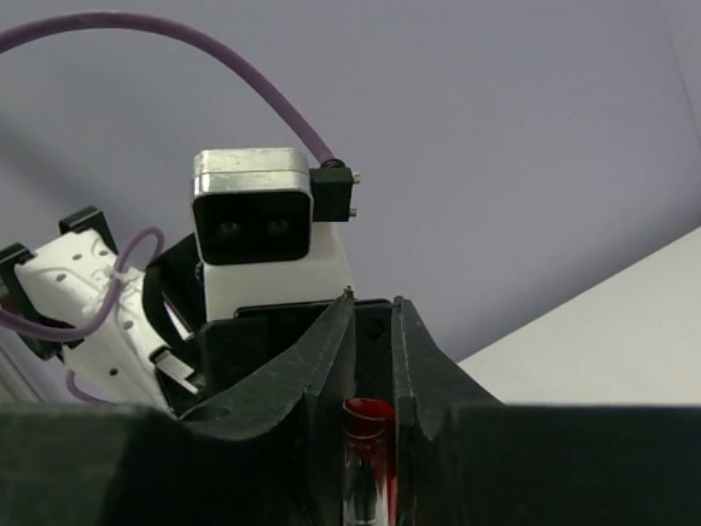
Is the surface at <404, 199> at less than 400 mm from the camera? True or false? False.
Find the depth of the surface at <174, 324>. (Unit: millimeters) I'd say 369 mm.
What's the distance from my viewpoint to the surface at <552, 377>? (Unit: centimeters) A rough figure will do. The camera is 66 cm from the surface at <552, 377>.
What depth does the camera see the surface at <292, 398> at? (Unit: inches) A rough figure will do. I'd estimate 3 in.
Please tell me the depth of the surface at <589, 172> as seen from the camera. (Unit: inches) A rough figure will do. About 32 in.
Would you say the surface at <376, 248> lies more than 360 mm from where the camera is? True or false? True.
